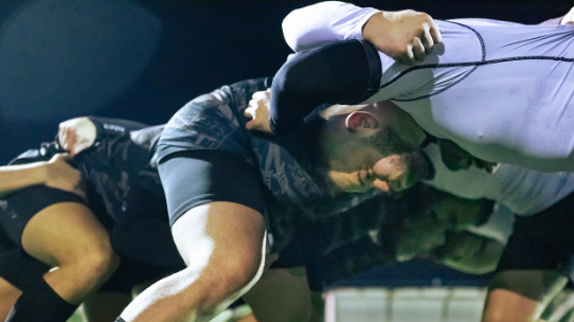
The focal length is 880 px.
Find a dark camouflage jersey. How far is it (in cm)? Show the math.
Position in the image: (256, 150)
Edge pixels: (184, 106), (354, 206)
Span in pixels = √((354 - 184)² + (206 - 106)²) = 197 px
True span ≈ 52.9 cm
Depth = focal length · true span / span in pixels = 880 · 52.9 / 197 = 236.3 cm
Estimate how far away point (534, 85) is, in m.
1.97
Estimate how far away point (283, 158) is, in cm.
237.9
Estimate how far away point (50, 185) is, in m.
2.65
